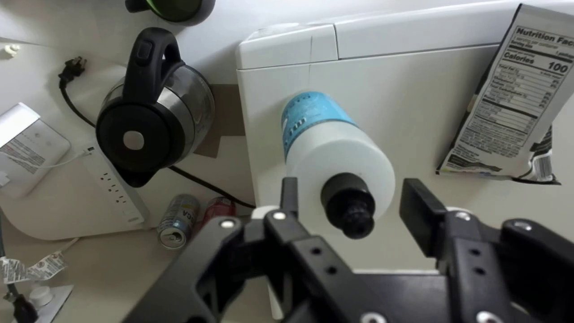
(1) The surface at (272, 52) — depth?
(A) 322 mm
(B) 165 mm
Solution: A
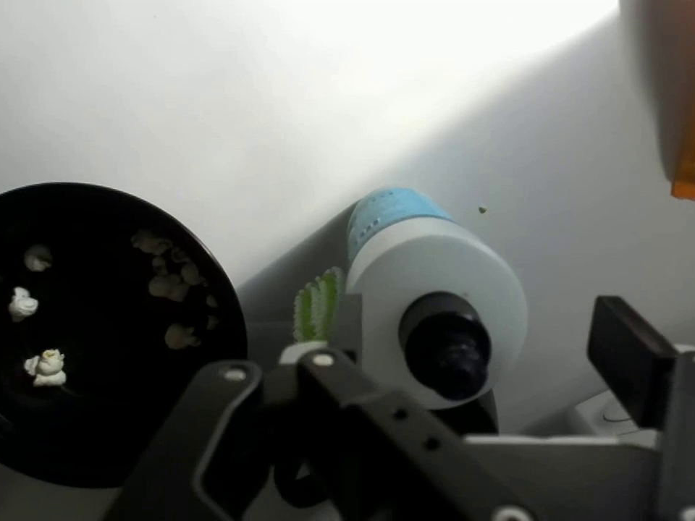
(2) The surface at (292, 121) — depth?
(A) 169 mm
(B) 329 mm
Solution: B
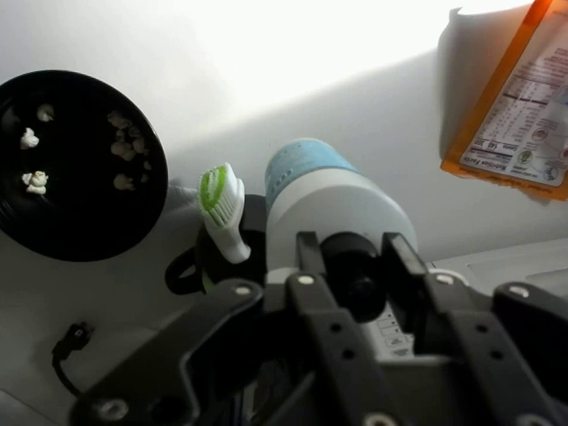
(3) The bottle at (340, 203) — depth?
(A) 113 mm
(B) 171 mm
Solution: B
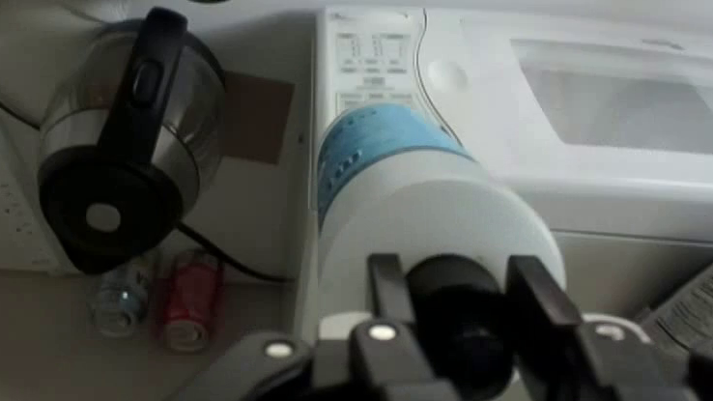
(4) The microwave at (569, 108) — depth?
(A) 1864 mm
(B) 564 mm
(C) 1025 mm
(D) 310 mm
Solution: B
